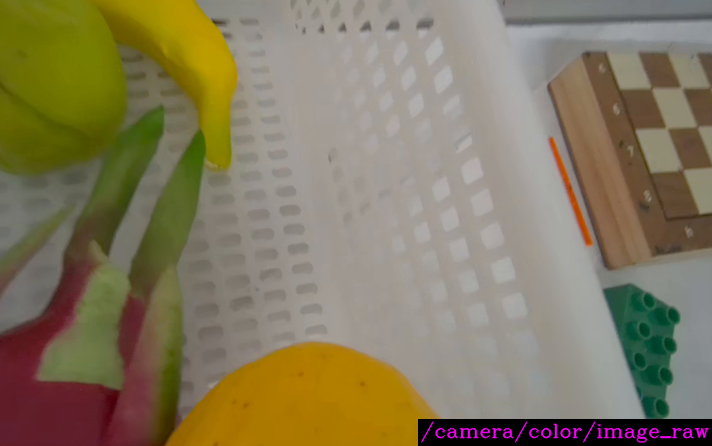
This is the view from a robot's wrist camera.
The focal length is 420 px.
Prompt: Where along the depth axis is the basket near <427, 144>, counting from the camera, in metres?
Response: Roughly 0.156 metres.

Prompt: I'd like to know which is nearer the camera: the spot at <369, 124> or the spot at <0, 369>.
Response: The spot at <0, 369>.

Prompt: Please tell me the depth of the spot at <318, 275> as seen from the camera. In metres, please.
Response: Roughly 0.199 metres.

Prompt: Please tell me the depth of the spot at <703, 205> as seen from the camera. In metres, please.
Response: Roughly 0.264 metres.

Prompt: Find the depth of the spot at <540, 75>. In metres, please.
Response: Roughly 0.299 metres.

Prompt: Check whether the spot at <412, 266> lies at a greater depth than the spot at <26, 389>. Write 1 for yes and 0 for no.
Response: 1

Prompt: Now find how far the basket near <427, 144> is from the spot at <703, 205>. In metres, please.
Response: Roughly 0.204 metres.

